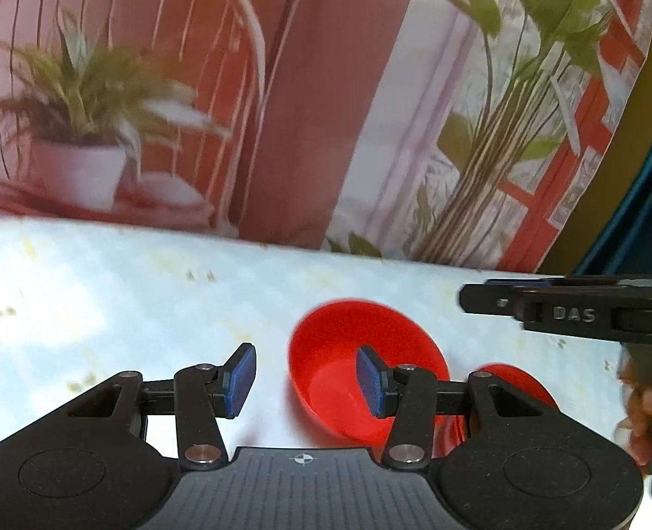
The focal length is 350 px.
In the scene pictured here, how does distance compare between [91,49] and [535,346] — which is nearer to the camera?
[91,49]

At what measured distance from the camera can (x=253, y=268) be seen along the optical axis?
1.087 feet

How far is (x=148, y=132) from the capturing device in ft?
1.069

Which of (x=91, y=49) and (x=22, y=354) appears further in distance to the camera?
(x=91, y=49)

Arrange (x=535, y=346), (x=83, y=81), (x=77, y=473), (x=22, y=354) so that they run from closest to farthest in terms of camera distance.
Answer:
(x=77, y=473), (x=22, y=354), (x=83, y=81), (x=535, y=346)

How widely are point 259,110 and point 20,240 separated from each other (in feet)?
0.965

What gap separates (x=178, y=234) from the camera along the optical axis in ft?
1.137

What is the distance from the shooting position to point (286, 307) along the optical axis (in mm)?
305

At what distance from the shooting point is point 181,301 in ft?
0.895

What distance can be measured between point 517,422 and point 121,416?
9.1 cm

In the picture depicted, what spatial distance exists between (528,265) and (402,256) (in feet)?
0.787

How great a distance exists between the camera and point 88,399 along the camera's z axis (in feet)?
0.226

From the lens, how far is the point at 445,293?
1.284 ft

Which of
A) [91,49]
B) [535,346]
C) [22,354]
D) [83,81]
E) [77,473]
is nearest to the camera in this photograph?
[77,473]

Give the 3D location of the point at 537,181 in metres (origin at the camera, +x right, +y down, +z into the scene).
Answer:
(0.307, -0.120, 0.423)

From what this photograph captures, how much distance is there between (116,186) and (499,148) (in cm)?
47.9

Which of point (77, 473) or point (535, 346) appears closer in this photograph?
point (77, 473)

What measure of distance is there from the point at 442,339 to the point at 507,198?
0.246 meters

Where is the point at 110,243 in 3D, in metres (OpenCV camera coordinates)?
(-0.214, -0.022, 0.297)

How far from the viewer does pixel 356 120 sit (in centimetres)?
35.8

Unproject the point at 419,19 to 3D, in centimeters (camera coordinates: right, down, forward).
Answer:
(10.0, -25.1, 28.1)

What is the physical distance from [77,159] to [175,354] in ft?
0.927

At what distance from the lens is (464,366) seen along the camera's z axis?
0.307 m
